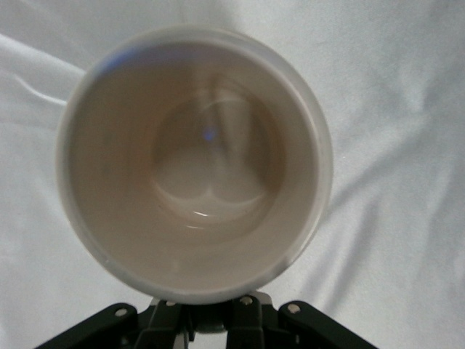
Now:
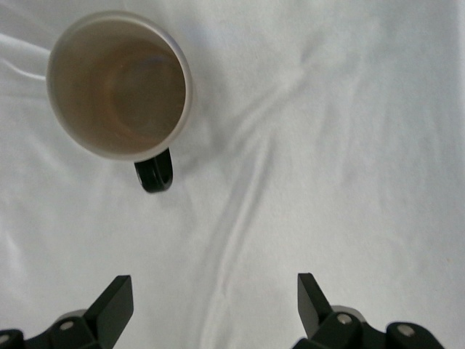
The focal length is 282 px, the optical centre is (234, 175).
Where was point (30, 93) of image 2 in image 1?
[45, 121]
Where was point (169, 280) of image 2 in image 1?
out of view
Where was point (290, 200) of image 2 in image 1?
[387, 294]
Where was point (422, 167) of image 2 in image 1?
out of view
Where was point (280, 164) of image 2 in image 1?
[379, 244]
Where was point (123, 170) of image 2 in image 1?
hidden
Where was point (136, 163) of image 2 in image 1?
moved
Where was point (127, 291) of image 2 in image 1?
on the gripper
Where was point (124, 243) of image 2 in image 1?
hidden
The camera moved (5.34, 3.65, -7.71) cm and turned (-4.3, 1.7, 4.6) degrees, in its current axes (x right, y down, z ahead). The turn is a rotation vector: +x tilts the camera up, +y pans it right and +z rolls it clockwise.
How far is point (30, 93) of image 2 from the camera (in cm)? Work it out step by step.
Match in image 1: (45, 121)
Lens distortion: small
Without the rotation = (45, 121) rotated by (4.3, -1.7, -4.6) degrees = (25, 114)
Disparity in y = 114 - 93 = 21 px
Pixels from centre = 114 - 175 = -61 px
Depth = (focal length · move down - pixels from centre · move ahead) / disparity = (282 · 3.65 - (-61) · (-7.71)) / 21 = (1029.3 - 470.31) / 21 = 558.99 / 21 = 26.6 cm
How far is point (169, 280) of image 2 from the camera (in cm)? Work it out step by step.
Match in image 1: out of view, so can't triangulate
Estimated depth ≈ 29.9 cm
